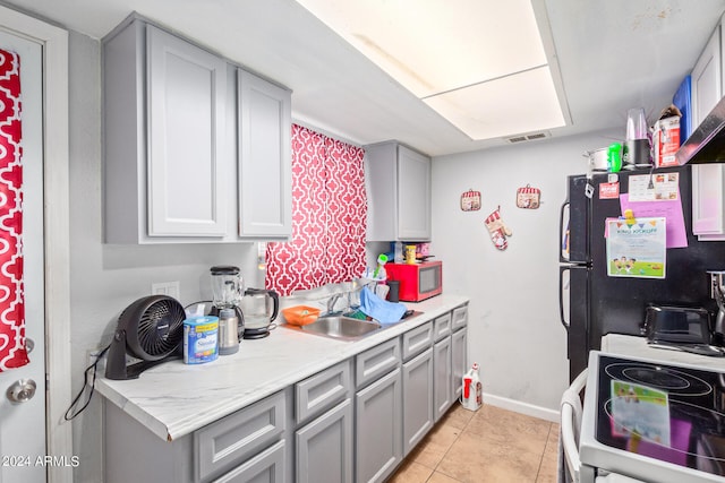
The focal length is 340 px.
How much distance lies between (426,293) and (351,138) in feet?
4.62

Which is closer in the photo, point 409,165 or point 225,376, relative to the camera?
point 225,376

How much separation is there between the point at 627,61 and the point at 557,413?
2.44 meters

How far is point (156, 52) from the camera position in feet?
4.10

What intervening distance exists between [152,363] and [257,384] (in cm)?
48

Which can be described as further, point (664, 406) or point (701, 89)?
point (701, 89)

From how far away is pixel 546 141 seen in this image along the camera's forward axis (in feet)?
8.84

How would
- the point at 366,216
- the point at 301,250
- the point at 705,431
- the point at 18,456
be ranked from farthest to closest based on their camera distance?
the point at 366,216, the point at 301,250, the point at 18,456, the point at 705,431

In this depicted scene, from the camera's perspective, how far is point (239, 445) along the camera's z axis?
114 cm

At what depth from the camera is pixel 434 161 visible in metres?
3.26

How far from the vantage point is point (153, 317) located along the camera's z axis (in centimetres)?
136

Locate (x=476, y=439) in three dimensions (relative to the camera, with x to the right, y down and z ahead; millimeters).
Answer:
(810, 1410, 2426)

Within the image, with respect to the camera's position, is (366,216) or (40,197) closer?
(40,197)

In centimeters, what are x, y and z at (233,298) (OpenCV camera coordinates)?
(-62, 27, 165)

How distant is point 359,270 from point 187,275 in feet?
4.65

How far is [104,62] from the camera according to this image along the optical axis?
1377 mm

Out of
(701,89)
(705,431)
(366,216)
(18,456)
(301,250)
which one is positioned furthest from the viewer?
(366,216)

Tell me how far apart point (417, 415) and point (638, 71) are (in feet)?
7.35

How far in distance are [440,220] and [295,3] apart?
2355mm

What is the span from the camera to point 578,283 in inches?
70.7

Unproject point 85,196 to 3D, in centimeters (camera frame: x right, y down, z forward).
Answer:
(-109, -18, 135)

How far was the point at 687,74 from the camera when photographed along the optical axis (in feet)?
5.31

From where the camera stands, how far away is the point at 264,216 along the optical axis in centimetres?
167
